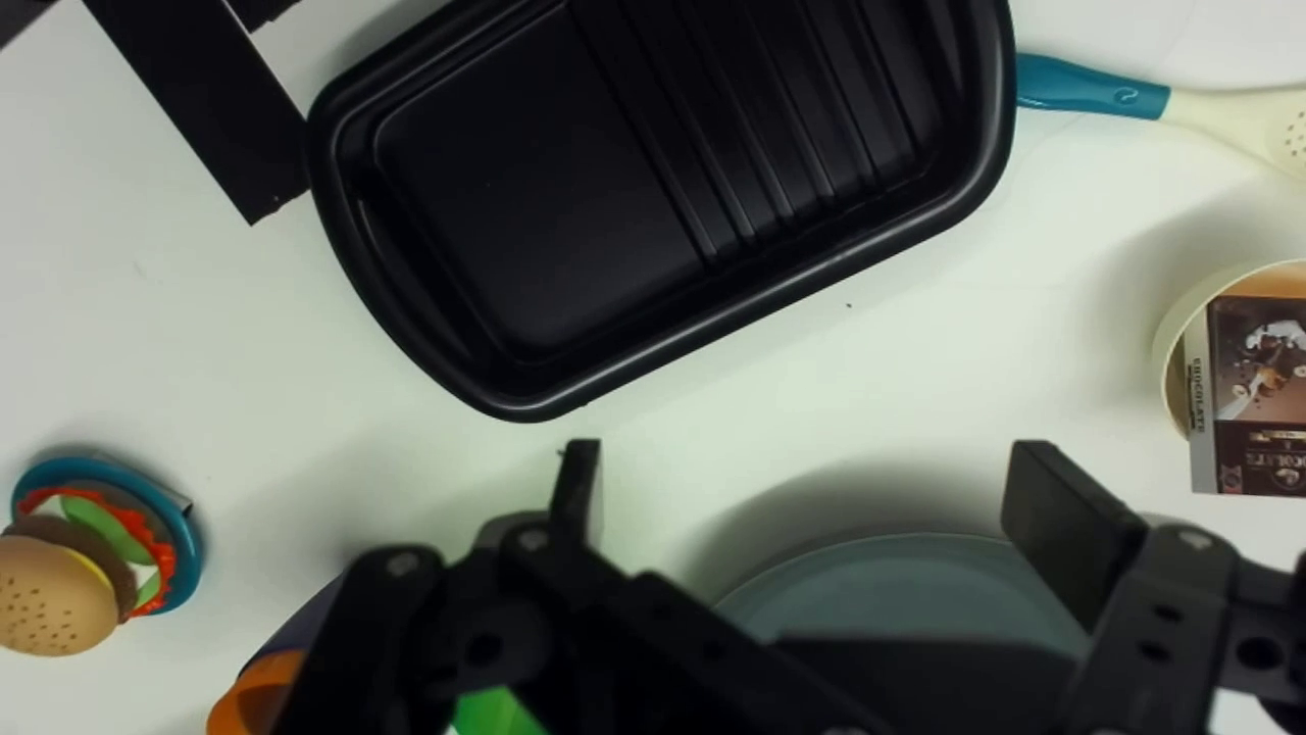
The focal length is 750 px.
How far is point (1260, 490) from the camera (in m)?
0.27
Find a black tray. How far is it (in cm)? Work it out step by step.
Pixel: (609, 169)
Edges: (319, 210), (971, 210)
Span in the image = 971 - 319 = 652 px
Physical span ~ 24.7 cm
Distance = focal length * physical span / span in the image = 750 * 24.7 / 652 = 28.4 cm
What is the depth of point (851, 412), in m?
0.34
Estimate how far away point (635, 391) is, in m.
0.34
